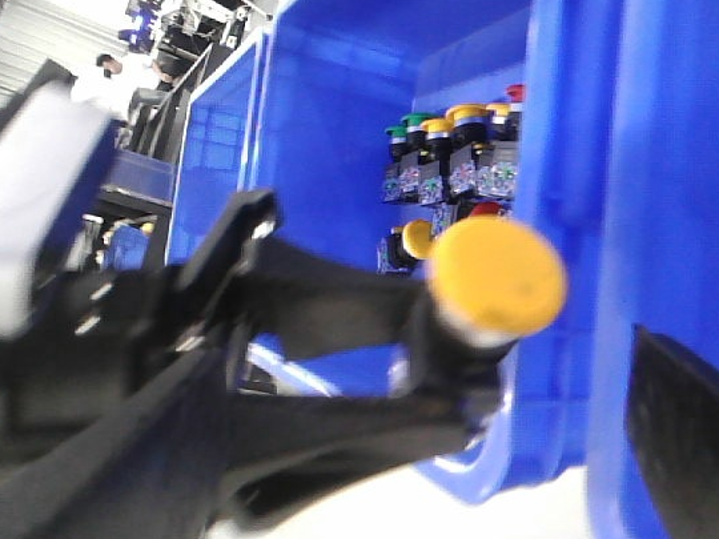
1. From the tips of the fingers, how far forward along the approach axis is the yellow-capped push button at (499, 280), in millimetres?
About 56 millimetres.
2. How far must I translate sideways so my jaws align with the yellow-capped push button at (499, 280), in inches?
Right 0.7 inches.
